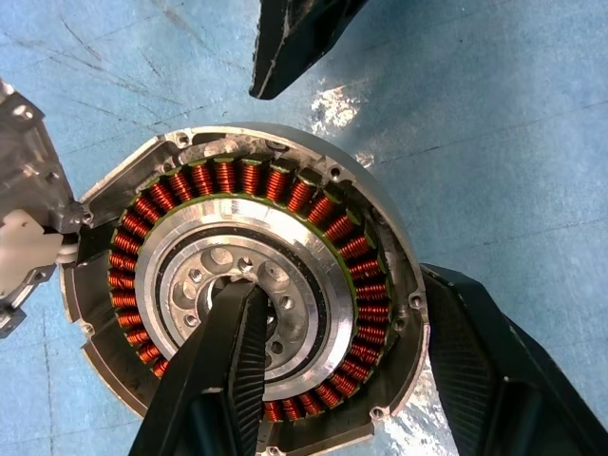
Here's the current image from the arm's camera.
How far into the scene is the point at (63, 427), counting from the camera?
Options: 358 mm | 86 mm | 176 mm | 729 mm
176 mm
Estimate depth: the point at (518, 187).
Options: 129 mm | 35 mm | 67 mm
129 mm
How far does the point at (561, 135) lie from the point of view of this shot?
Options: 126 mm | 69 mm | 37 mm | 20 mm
126 mm
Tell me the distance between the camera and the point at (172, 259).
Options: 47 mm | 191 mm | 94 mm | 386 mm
94 mm
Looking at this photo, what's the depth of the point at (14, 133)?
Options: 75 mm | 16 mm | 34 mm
75 mm
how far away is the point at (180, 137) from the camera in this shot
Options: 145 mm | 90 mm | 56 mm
90 mm
